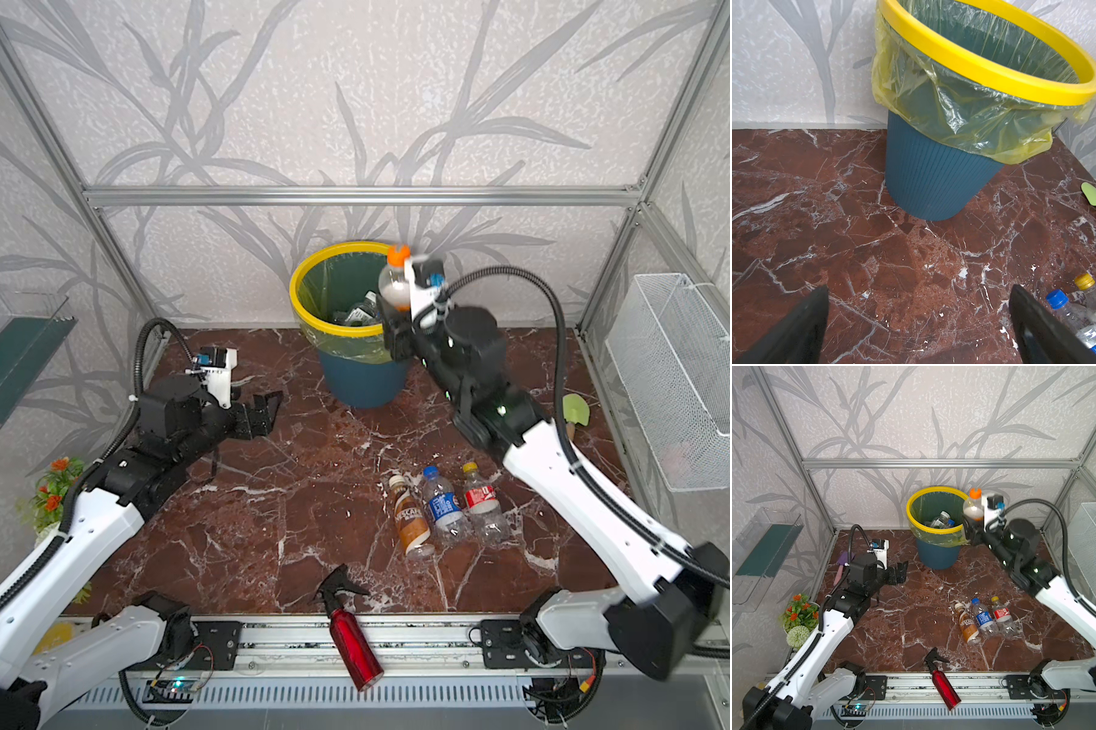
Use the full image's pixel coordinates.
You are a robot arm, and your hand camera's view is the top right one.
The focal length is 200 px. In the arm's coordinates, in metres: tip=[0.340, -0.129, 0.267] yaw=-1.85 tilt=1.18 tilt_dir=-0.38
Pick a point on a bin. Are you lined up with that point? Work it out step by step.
Bin: pixel (975, 65)
Going straight down, the gripper lands at: (871, 344)
Gap right in the picture ≈ 0.038 m
Gap up in the picture ≈ 0.148 m
Picture right, in the arm's axes = (cos(yaw), sin(yaw)) = (cos(-1.85), sin(-1.85)) = (-0.276, -0.961)
Picture up, in the arm's axes = (-sin(yaw), cos(yaw)) = (0.961, -0.276)
Move = gap right * picture right + gap up * picture up = 0.038 * (-0.276, -0.961) + 0.148 * (0.961, -0.276) = (0.132, -0.077) m
Goal = tip + move = (0.340, -0.129) + (0.132, -0.077) = (0.472, -0.206) m
Length of the move = sqrt(0.132^2 + (-0.077)^2) = 0.153 m
Lined up (within 0.02 m)? 0.153 >= 0.02, so no
